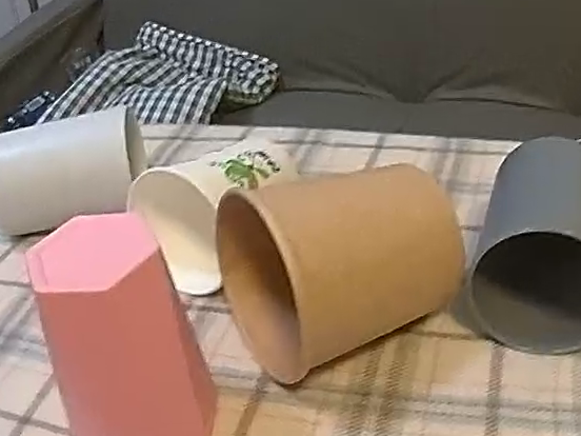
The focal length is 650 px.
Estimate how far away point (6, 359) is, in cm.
31.4
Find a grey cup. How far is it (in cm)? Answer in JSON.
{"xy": [546, 258], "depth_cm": 33.7}
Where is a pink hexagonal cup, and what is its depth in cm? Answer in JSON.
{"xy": [131, 372], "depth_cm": 22.6}
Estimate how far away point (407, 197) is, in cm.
27.8
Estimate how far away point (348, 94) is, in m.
1.029
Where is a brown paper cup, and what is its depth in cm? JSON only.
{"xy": [329, 262], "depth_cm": 24.9}
